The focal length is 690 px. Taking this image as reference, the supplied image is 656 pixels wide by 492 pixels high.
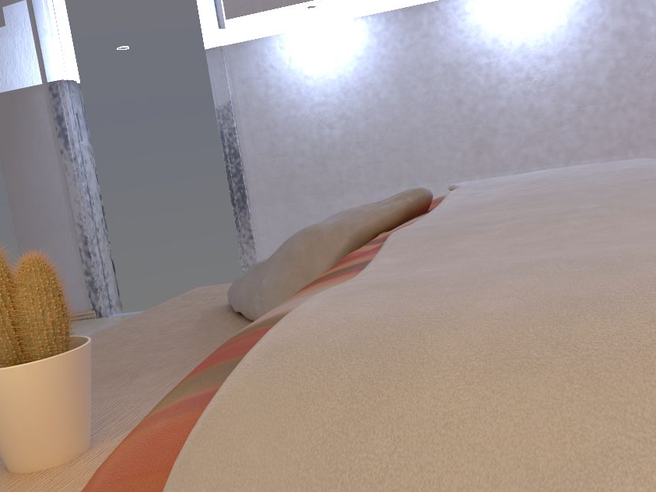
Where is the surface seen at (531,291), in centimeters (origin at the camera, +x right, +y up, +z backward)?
(12, -3, -41)

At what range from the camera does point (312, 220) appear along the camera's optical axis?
137 inches

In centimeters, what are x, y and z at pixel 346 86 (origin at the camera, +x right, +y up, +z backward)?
(9, 78, -334)

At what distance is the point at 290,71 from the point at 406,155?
711mm

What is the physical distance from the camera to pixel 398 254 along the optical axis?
673 mm

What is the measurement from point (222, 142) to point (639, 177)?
2.66 m

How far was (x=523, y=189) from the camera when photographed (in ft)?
4.22

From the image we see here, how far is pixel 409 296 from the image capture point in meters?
0.45

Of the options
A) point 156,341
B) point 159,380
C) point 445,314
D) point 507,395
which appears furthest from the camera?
point 156,341

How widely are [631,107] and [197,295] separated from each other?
213 cm

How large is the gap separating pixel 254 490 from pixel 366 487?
0.18 ft

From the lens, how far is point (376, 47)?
3.28 meters

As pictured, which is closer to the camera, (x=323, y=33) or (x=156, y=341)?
(x=156, y=341)

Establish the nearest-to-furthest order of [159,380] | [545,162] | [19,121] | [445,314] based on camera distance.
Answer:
[445,314] < [159,380] < [545,162] < [19,121]

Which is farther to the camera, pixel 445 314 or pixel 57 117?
pixel 57 117

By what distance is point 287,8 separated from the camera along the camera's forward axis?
3169mm

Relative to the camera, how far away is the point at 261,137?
11.5 feet

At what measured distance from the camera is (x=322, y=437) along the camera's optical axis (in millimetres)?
335

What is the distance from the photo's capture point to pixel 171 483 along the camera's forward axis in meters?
0.34

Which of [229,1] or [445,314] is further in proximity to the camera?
[229,1]

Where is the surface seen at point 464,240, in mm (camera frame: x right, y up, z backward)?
(136, 5, -686)

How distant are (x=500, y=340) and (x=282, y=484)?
0.43ft

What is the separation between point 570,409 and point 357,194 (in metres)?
3.11
